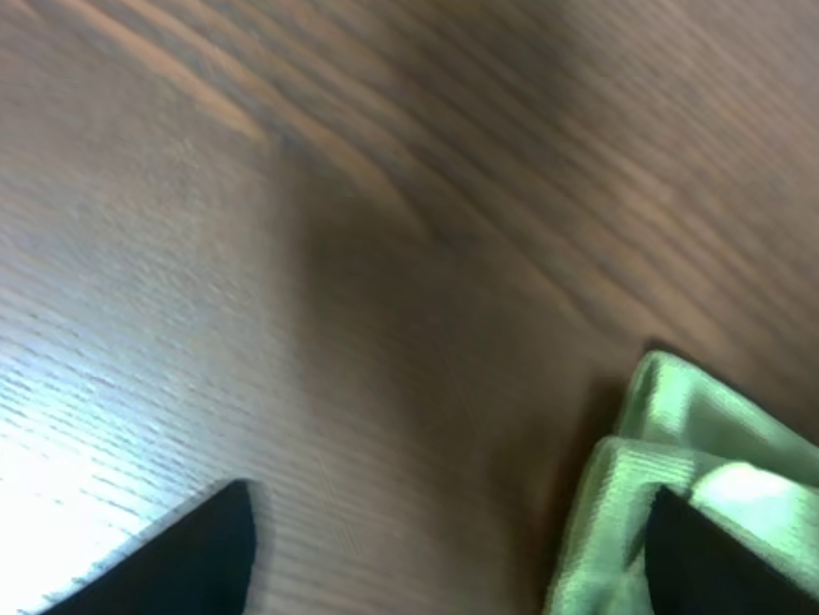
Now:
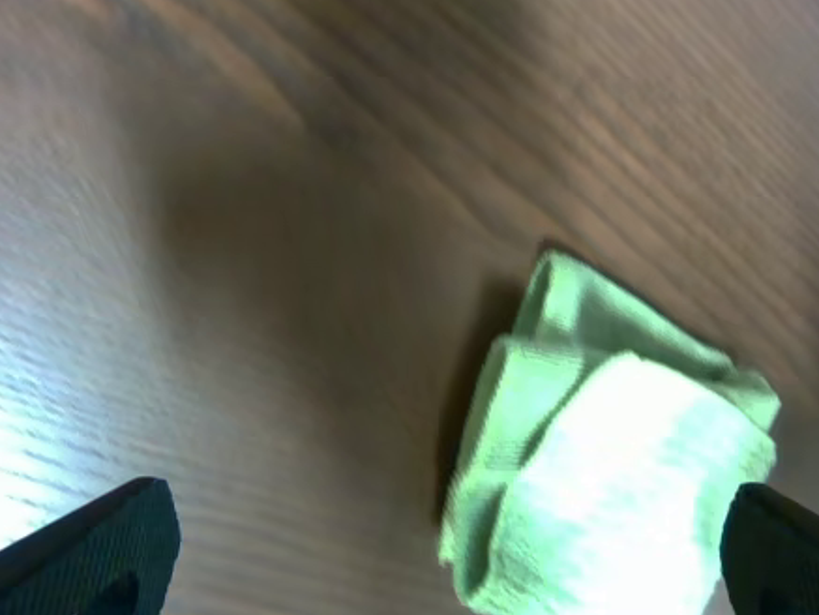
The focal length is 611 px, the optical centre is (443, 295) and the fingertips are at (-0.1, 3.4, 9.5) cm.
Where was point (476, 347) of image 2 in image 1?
[582, 443]
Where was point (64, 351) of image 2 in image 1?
[209, 436]
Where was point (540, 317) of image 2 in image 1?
[646, 416]
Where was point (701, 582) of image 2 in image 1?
out of view
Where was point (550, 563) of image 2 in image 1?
out of view
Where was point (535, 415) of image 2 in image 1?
[642, 517]
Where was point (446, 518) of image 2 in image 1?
out of view
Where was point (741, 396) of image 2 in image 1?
out of view
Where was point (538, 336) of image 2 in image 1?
[645, 436]
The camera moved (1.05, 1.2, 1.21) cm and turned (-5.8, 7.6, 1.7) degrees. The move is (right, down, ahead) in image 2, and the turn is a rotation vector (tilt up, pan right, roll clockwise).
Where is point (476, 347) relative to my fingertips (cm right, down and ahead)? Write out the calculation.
Same point in image 1: (582, 443)
Lens distortion: small
With the camera's turn undone = (582, 443) rotated by (5.8, -7.6, -1.7) degrees = (500, 374)
Disparity in y = 374 − 347 = 27 px
Pixels from centre = 374 − 295 = 79 px
Depth = (focal length × move down − pixels from centre × move ahead) / disparity = (611 × 1.2 − 79 × 1.21) / 27 = (733.2 − 95.59) / 27 = 637.61 / 27 = 23.6 cm
Right of the camera = (x − centre x) × depth / focal length = (476 − 443) × 23.6 / 611 = 1.3 cm
Down from the camera = (y − centre y) × depth / focal length = (347 − 295) × 23.6 / 611 = 2.0 cm
From the fingertips = (right, down, depth) − fingertips = (1.3, 2.0, 23.6) − (-0.1, 3.4, 9.5) = (1.4, -1.4, 14.1) cm
Would the fingertips close on that exact spot? no
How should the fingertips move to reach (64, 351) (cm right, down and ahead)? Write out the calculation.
Same point in image 1: (209, 436)
Lens distortion: small
With the camera's turn undone = (209, 436) rotated by (5.8, -7.6, -1.7) degrees = (120, 387)
Disparity in x = 120 − 64 = 56 px
Pixels from centre = 120 − 443 = -323 px
Depth = (focal length × move right − pixels from centre × move ahead) / disparity = (611 × 1.05 − (-323) × 1.21) / 56 = (641.55 − (-390.83)) / 56 = 1032.38 / 56 = 18.4 cm
Right of the camera = (x − centre x) × depth / focal length = (64 − 443) × 18.4 / 611 = -11.4 cm
Down from the camera = (y − centre y) × depth / focal length = (351 − 295) × 18.4 / 611 = 1.7 cm
From the fingertips = (right, down, depth) − fingertips = (-11.4, 1.7, 18.4) − (-0.1, 3.4, 9.5) = (-11.3, -1.7, 8.9) cm
Would the fingertips close on that exact spot? no
